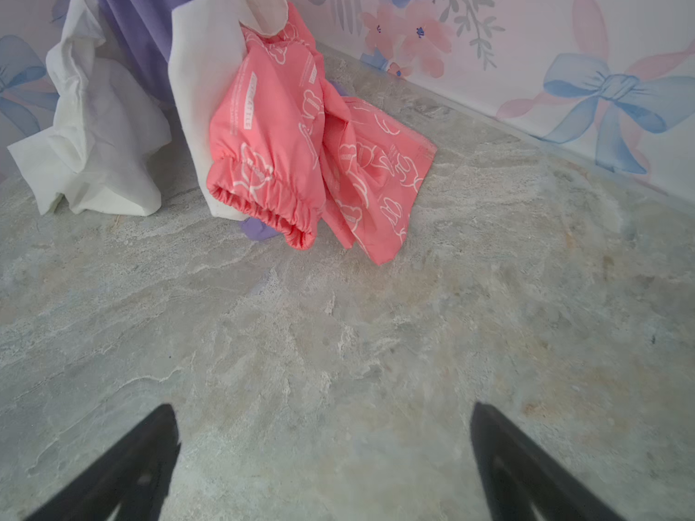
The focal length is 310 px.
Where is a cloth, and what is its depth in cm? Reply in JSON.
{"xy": [82, 160], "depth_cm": 32.8}
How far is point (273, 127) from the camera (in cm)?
25.1
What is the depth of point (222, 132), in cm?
24.7
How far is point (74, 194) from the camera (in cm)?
41.0
